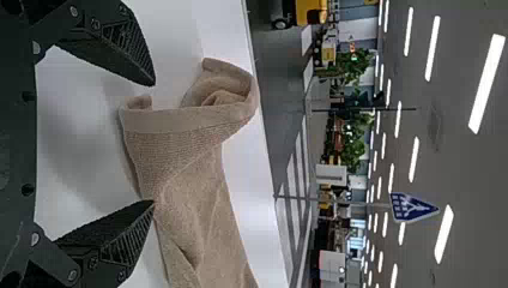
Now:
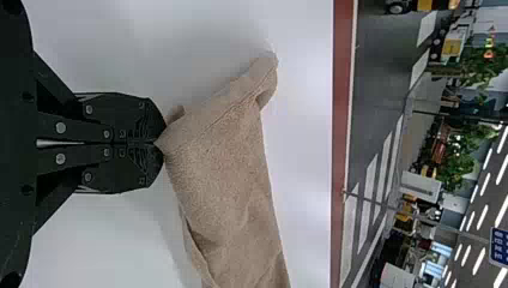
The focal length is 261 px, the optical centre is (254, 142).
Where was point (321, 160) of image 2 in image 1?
[260, 168]
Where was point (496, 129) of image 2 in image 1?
[372, 114]
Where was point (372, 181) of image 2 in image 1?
[293, 180]
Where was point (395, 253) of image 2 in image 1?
[326, 239]
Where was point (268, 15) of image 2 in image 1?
[192, 30]
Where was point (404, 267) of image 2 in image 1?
[335, 248]
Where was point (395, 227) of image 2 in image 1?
[320, 216]
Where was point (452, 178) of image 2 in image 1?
[352, 161]
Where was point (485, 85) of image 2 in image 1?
[358, 82]
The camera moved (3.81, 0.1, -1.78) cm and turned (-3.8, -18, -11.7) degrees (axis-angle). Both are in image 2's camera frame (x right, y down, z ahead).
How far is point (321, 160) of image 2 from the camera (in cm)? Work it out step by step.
Match in image 1: (260, 168)
Lens distortion: small
With the camera's turn undone = (260, 168) rotated by (3.8, 18, 11.7) degrees = (341, 161)
Disparity in x = 341 - 321 = 20 px
Pixels from centre = 341 - 254 = 87 px
Depth = (focal length · move right - pixels from centre · move ahead) / disparity = (261 · 3.81 - 87 · (-1.78)) / 20 = (994.41 - (-154.86)) / 20 = 1149.27 / 20 = 57.5 cm
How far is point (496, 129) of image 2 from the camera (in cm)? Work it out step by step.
Match in image 1: (372, 114)
Lens distortion: small
With the camera's turn undone = (372, 114) rotated by (3.8, 18, 11.7) degrees = (499, 128)
Disparity in x = 499 - 496 = 3 px, too small to triangulate
Estimated depth ≈ 1074.3 cm
